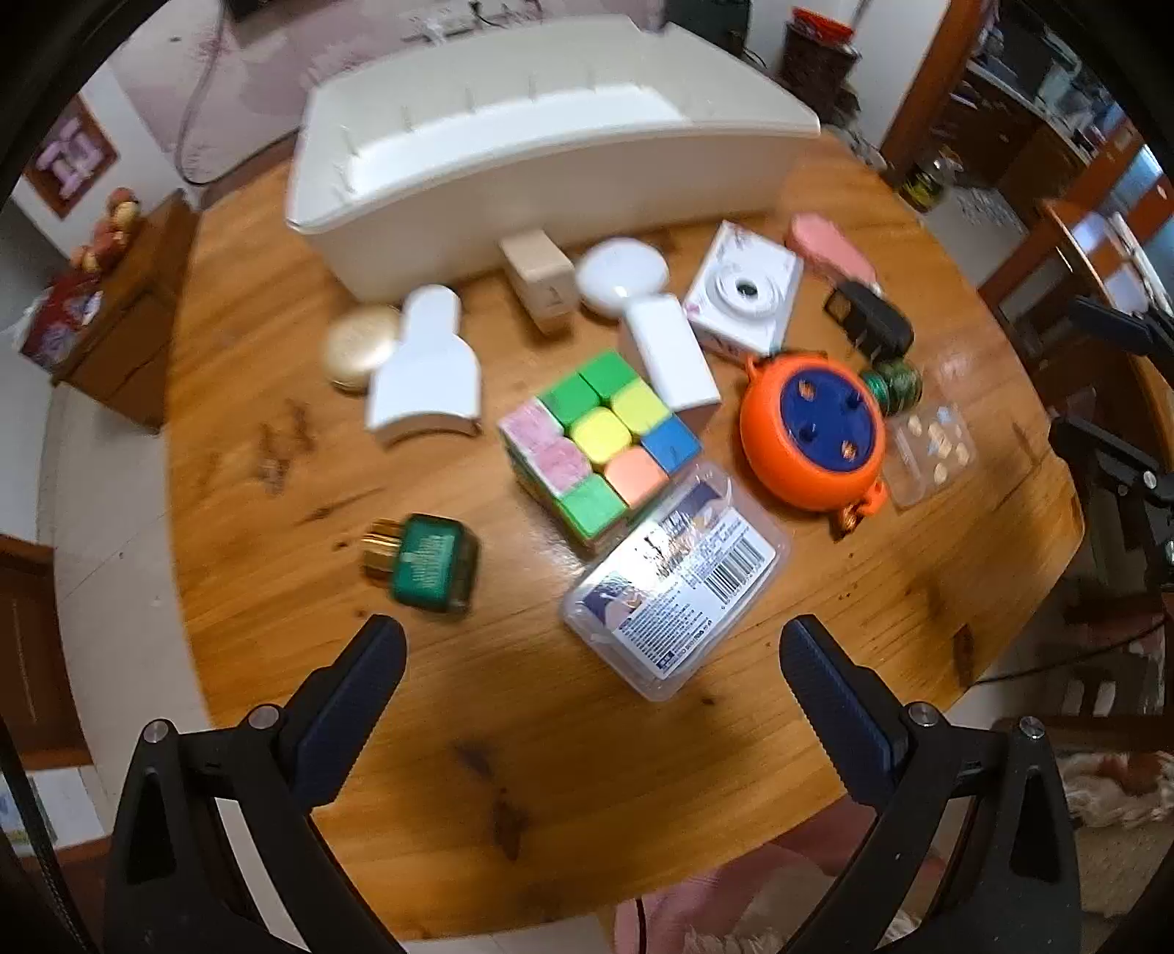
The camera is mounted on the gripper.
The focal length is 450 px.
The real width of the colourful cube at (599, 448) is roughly 2 centimetres.
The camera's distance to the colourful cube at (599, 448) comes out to 15 centimetres.
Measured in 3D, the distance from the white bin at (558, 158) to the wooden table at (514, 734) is 26 centimetres.
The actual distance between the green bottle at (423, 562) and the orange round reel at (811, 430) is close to 17 centimetres.
